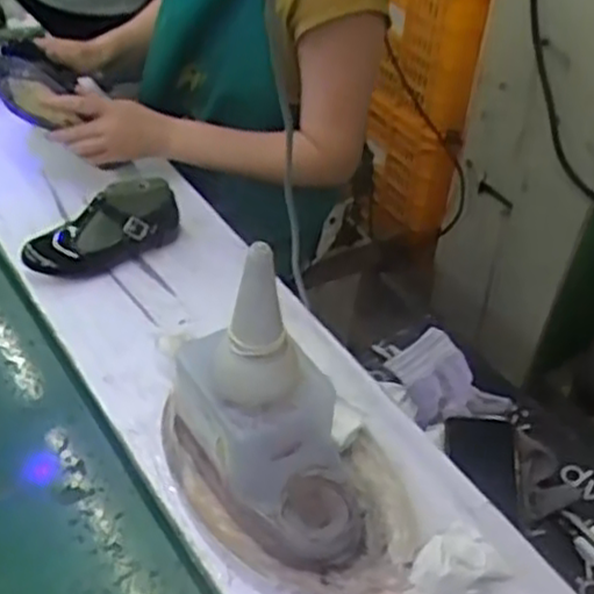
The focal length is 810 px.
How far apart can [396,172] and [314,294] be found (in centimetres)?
77.3

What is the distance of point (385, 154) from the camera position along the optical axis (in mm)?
1999

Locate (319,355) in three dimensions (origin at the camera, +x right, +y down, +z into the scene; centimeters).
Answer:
(2.4, 6.3, 87.1)

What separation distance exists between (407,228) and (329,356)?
126.0cm

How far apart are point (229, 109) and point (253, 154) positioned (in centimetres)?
14.1

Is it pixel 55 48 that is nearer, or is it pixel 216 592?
pixel 216 592

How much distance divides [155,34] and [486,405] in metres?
0.702

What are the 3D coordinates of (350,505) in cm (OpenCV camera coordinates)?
(4.6, 17.9, 69.2)

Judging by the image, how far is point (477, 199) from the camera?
1.527 metres

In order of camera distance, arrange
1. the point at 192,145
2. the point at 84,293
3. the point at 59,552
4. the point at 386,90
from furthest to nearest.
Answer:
the point at 386,90 > the point at 192,145 > the point at 84,293 > the point at 59,552

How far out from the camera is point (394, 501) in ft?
2.328

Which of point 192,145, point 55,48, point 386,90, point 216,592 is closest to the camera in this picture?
point 216,592

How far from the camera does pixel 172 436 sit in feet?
2.521

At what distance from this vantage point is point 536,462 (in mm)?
882

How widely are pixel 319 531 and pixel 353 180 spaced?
67.9 cm

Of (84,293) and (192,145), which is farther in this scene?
(192,145)

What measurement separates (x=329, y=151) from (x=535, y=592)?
65.8 cm

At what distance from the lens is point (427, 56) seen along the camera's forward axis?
174.6cm

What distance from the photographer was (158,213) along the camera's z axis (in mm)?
956

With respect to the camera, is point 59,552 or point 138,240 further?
point 138,240

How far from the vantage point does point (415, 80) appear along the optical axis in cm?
181.2

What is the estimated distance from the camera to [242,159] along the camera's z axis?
106.5cm

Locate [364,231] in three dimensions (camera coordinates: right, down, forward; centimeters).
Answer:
(11.4, -11.0, 137.7)
